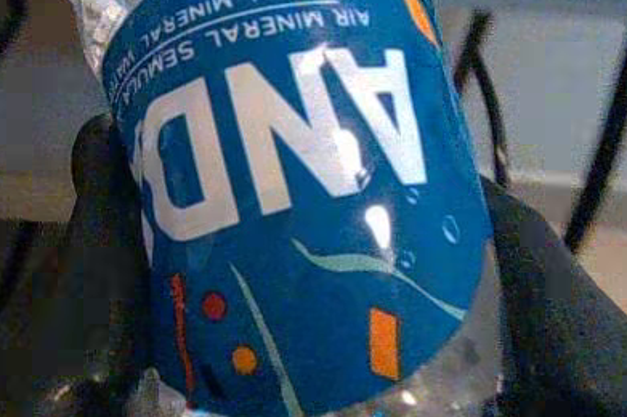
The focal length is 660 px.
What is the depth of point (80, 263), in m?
0.07
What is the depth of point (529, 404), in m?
0.06
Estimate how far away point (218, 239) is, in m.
0.06
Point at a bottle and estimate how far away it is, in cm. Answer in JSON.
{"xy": [331, 331], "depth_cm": 5.9}
